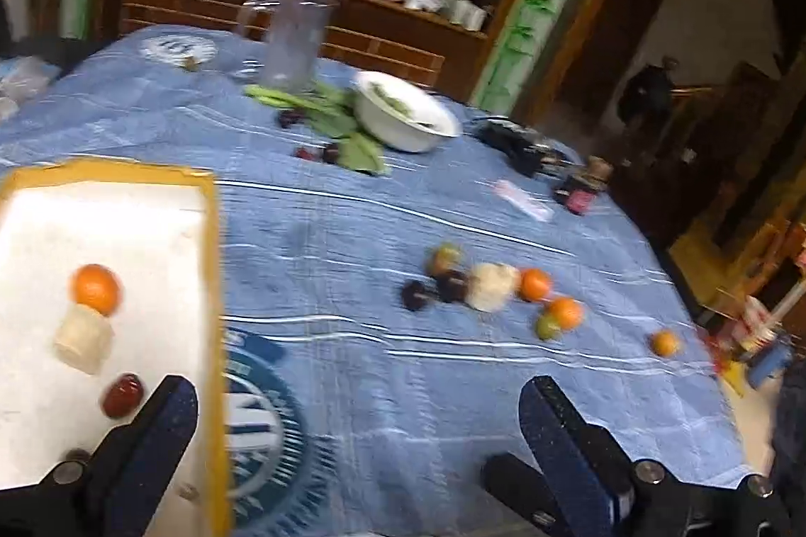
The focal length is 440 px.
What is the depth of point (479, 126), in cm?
71.1
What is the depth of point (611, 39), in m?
3.625
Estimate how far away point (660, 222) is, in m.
2.552
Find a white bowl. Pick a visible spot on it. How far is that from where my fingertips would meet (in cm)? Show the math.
Where the fingertips would meet: pixel (358, 371), depth ≈ 13.1 cm
White bowl: pixel (429, 131), depth ≈ 50.2 cm
Forward = object depth - fingertip depth = 50.2 - 13.1 = 37.1 cm
Right of the fingertips ≈ 8.5 cm
Down from the fingertips ≈ -18.6 cm
Straight-line distance = sqrt(forward^2 + right^2 + down^2) = sqrt(37.1^2 + 8.5^2 + (-18.6)^2) = 42.4 cm
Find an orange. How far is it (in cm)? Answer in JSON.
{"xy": [95, 287], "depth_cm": 23.8}
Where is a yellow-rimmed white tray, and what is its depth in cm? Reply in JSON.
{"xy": [24, 252], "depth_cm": 26.1}
